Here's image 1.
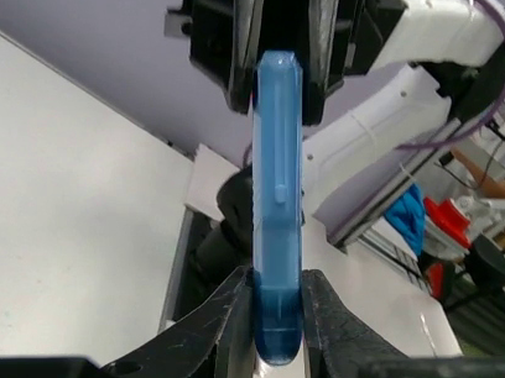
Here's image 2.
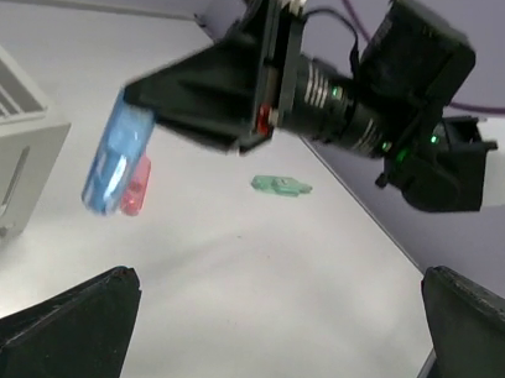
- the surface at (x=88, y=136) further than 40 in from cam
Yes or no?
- No
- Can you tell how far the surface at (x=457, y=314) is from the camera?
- 4.5 in
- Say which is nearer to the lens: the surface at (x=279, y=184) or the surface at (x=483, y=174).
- The surface at (x=483, y=174)
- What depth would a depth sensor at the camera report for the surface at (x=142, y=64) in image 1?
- 29.4 in
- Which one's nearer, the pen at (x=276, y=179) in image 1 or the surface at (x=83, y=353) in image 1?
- The pen at (x=276, y=179) in image 1
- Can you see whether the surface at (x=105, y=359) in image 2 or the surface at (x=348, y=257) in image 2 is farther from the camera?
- The surface at (x=348, y=257) in image 2
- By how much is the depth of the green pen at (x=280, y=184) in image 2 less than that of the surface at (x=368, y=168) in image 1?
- 4.5 in
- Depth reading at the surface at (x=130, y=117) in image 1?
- 28.8 in
